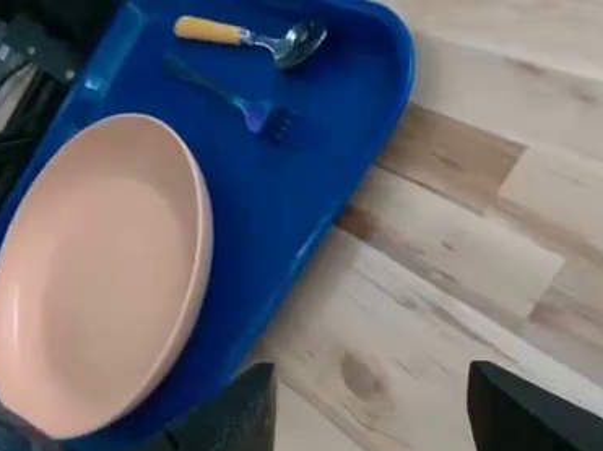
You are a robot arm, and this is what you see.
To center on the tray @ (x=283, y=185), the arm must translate left.
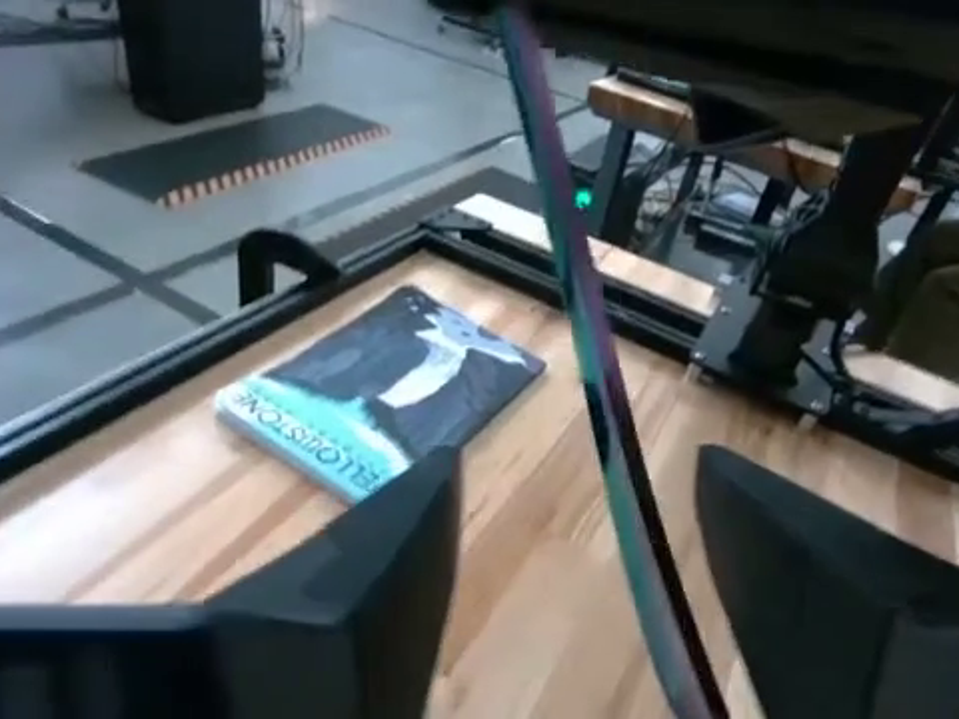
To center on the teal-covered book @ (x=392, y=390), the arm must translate left.
